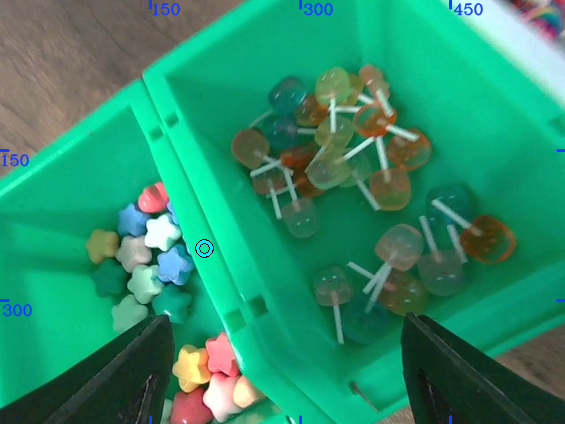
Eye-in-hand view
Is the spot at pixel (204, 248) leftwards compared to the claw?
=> yes
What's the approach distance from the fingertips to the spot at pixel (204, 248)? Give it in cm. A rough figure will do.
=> Approximately 4 cm.
